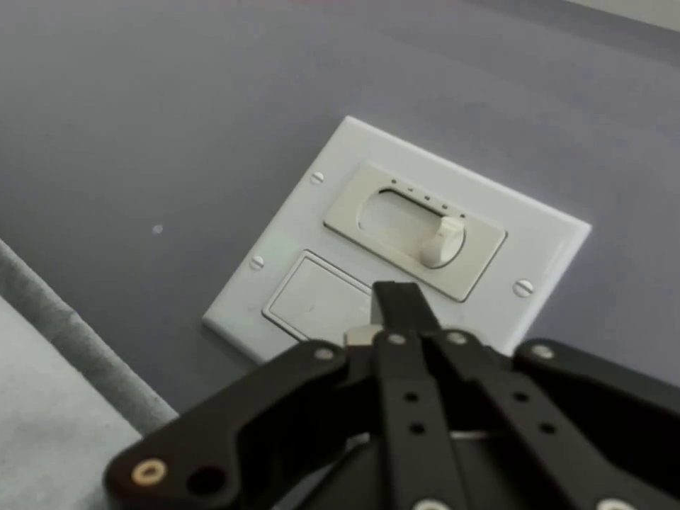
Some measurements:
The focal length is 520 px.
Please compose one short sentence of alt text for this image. A black robotic gripper reaches towards a pale control panel mounted on a grey wall.
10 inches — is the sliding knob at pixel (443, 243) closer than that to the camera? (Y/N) Y.
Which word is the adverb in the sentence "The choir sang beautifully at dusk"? Beautifully
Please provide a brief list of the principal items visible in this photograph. Wall plate, slider control, flat rocker, screws, black gripper
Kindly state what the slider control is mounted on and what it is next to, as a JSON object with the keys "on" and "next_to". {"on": "white wall plate", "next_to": "flat rectangular rocker"}
